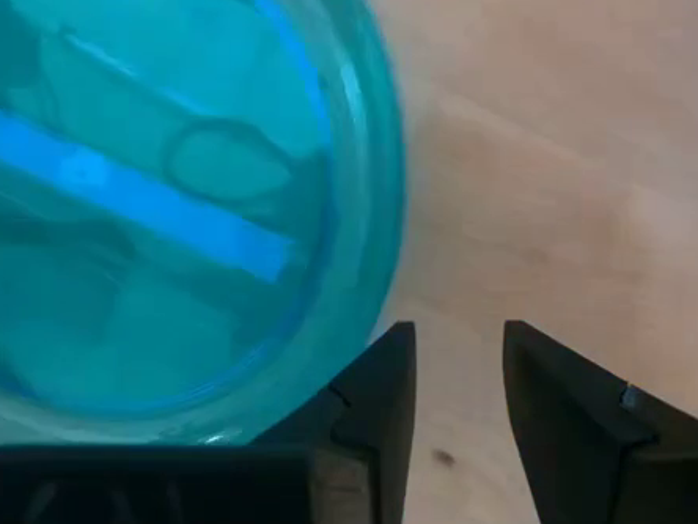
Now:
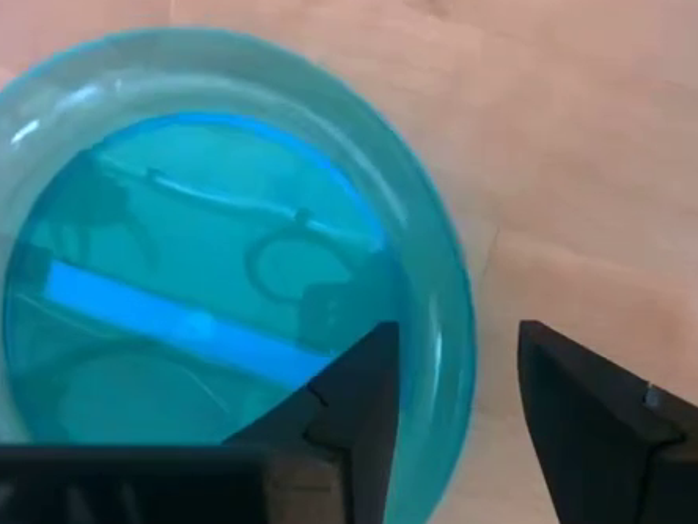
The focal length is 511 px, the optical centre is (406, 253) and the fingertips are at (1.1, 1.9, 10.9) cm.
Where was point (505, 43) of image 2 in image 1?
out of view
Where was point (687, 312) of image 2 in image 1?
[625, 209]
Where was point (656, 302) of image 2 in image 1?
[596, 196]
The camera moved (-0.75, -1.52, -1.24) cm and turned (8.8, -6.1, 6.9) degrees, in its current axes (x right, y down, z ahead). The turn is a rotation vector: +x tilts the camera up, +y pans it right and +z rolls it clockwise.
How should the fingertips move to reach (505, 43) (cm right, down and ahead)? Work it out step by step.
Match in image 1: out of view, so can't triangulate
Estimated depth ~ 13.2 cm
Right of the camera = (x - centre x) * depth / focal length = (505 - 406) * 13.2 / 511 = 2.6 cm
Down from the camera = (y - centre y) * depth / focal length = (43 - 253) * 13.2 / 511 = -5.4 cm
Offset = (right, down, depth) - fingertips = (2.6, -5.4, 13.2) - (1.1, 1.9, 10.9) = (1.5, -7.3, 2.3) cm
Between the fingers? no
